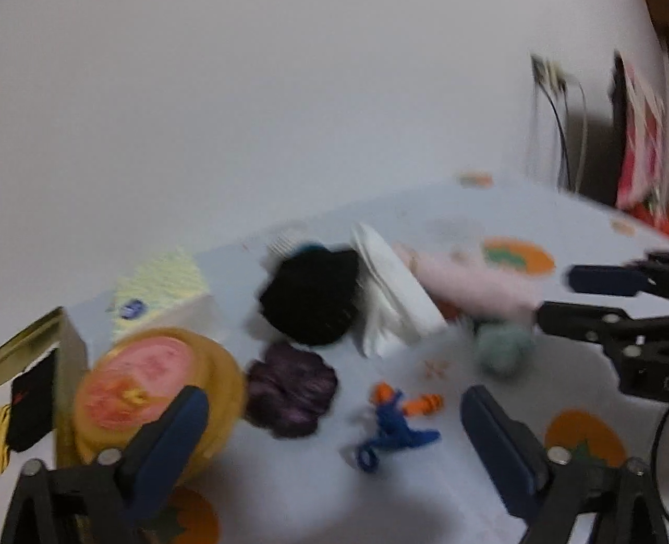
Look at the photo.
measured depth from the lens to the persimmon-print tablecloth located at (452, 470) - 12.8 centimetres.
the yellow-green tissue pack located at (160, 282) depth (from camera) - 23.4 centimetres.
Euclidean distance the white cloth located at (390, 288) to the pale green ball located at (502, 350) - 8.6 centimetres.
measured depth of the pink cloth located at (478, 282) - 21.9 centimetres.
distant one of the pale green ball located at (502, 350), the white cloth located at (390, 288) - The white cloth.
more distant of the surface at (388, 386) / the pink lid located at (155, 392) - The surface at (388, 386).
